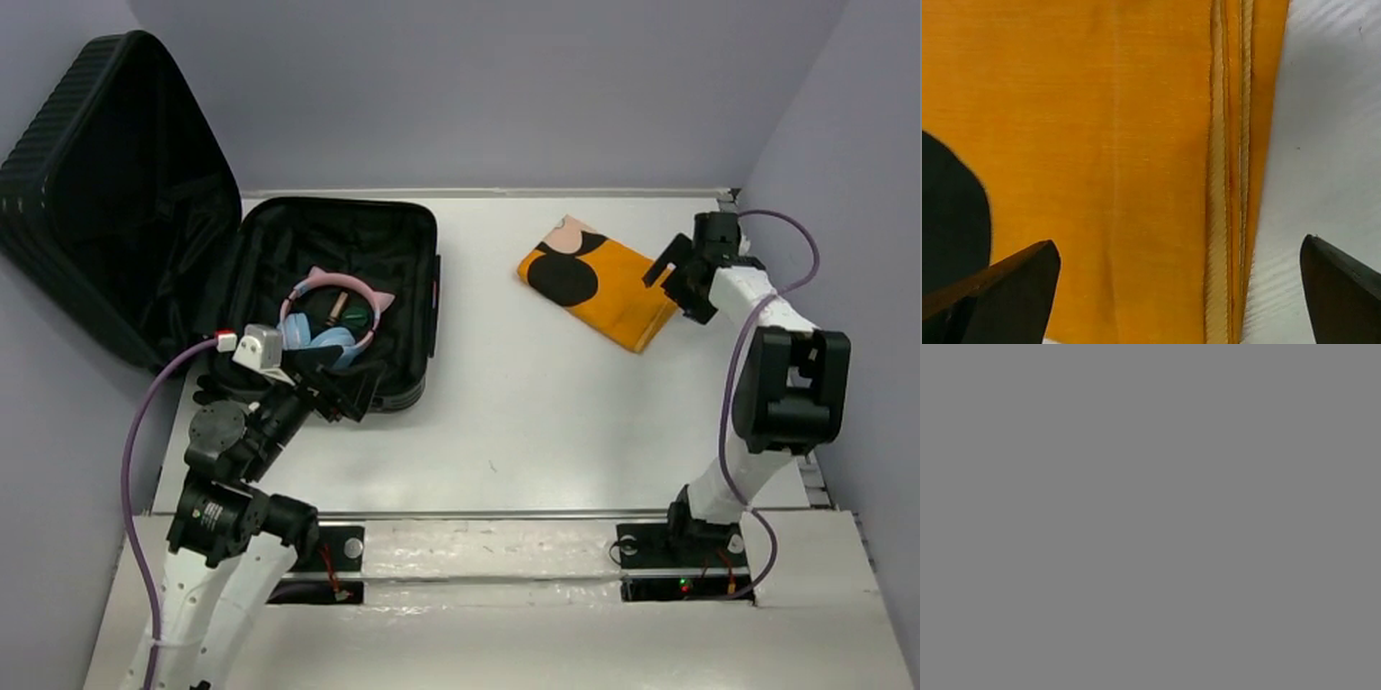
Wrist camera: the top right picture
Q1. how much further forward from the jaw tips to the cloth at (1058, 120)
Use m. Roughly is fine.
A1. 0.08 m

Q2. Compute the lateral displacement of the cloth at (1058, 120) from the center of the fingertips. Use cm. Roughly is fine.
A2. Left 6 cm

